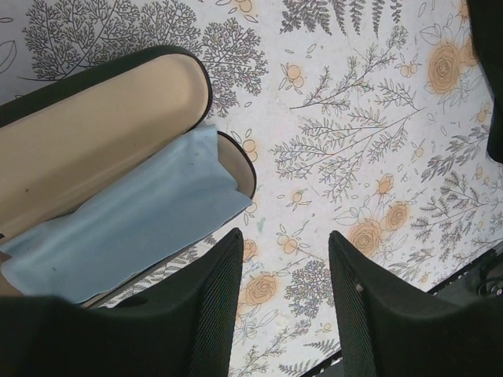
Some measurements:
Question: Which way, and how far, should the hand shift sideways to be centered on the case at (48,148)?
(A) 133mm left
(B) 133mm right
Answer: (A) 133mm left

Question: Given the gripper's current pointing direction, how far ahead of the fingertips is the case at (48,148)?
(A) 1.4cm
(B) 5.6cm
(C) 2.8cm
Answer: (B) 5.6cm

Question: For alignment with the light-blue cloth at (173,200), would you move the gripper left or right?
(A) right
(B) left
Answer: (B) left

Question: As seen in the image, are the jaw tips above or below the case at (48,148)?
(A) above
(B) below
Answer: (B) below

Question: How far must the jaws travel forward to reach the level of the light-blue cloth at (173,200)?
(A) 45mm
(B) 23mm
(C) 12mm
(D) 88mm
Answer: (A) 45mm

